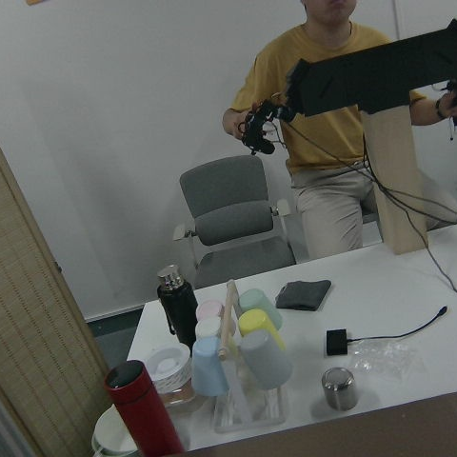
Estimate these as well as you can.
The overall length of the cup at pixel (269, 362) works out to 10.5cm.
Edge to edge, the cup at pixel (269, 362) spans 6.4cm.
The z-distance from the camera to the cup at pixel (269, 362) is 76.3cm.
